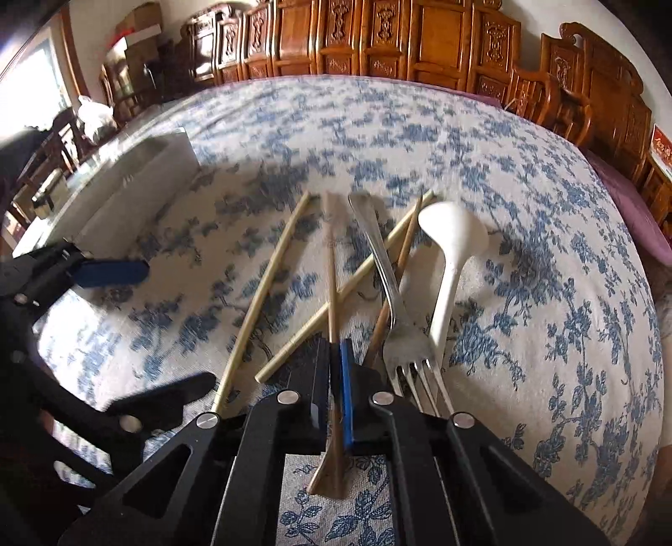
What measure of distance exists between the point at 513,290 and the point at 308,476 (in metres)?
0.17

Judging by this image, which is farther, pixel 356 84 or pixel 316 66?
pixel 316 66

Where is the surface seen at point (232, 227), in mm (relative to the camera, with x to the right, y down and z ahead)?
(-82, -45, 194)

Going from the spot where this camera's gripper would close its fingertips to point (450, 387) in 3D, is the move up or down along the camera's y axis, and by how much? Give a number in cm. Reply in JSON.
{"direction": "down", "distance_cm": 1.8}

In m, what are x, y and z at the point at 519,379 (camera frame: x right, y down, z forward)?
(0.108, 0.056, 0.115)

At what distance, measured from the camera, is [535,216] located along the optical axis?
0.612ft

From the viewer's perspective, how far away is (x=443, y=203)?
0.17 meters

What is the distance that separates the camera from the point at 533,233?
0.17 meters

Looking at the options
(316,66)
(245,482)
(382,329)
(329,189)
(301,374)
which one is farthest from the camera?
(316,66)

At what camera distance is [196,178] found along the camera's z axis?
9.74 inches

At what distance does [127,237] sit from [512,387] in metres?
0.33

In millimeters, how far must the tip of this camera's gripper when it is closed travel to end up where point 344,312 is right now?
27

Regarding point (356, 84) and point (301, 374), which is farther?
point (356, 84)

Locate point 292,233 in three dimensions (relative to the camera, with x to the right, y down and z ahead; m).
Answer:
(-0.030, -0.036, 0.184)

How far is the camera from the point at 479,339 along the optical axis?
0.13 meters

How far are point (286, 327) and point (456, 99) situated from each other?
53.6 centimetres

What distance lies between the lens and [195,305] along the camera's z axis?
156 mm

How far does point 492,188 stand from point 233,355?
26.1 centimetres

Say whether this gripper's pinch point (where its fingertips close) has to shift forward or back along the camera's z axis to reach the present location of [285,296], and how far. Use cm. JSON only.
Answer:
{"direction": "forward", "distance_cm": 2.7}

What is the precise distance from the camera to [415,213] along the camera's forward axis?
181mm

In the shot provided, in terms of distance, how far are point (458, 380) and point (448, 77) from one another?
3.942ft

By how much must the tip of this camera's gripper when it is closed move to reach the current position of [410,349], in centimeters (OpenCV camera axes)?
(3.9, -0.2, 0.0)

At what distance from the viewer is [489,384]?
0.12 meters

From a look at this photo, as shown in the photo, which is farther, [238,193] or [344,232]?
[238,193]

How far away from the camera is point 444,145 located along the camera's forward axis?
0.25 m

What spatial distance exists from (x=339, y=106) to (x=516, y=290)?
363 millimetres

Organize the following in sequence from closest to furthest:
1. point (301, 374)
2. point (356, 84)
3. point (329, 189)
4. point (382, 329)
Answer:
1. point (301, 374)
2. point (382, 329)
3. point (329, 189)
4. point (356, 84)
